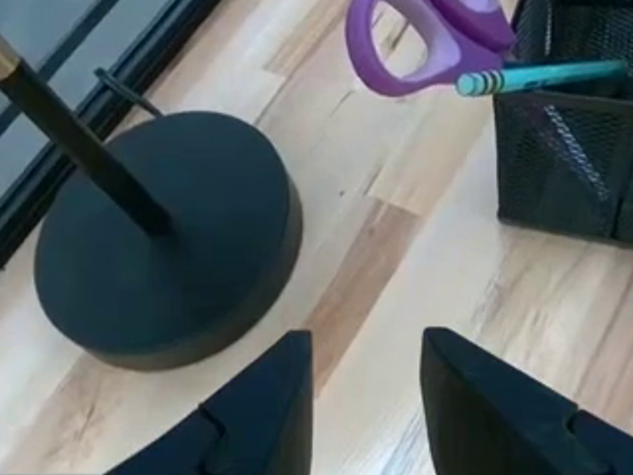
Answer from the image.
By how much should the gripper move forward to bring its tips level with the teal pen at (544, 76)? Looking down the gripper's axis, the fingertips are behind the teal pen at (544, 76) by 143 millimeters.
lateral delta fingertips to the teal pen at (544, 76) The off-center distance of the teal pen at (544, 76) from the gripper centerline is 73 millimeters to the right.
